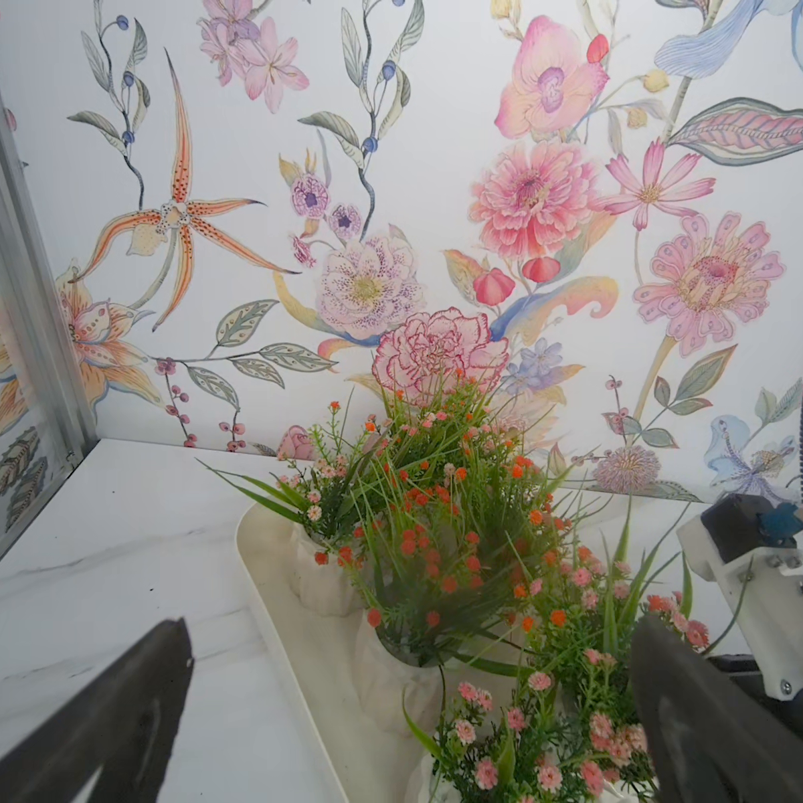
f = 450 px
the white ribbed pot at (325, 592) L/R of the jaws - Left.
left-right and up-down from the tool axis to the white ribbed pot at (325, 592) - 8cm left / 25cm down.
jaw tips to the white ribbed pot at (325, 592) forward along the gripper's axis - 23cm.
